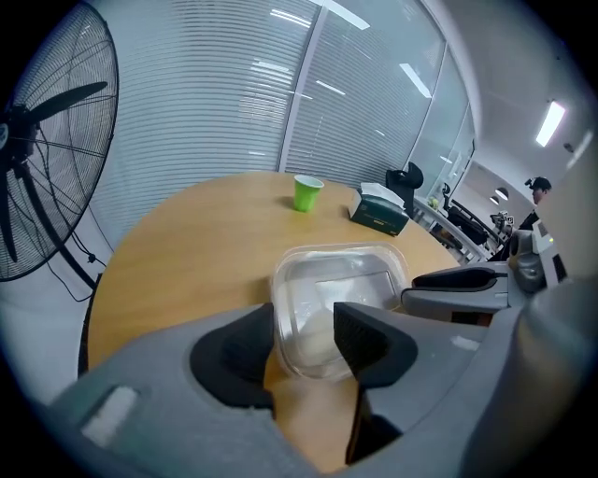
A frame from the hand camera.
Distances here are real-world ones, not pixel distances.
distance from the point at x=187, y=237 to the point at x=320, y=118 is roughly 73.9 centimetres
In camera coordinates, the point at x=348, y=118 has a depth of 59.6 centimetres.
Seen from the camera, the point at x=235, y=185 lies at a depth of 39.3 centimetres.
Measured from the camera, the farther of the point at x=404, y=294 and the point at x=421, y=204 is the point at x=421, y=204.
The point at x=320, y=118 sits 55.8 centimetres from the camera.
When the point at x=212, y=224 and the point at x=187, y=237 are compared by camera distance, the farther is the point at x=212, y=224.
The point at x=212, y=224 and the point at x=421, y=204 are 165.2 centimetres apart.
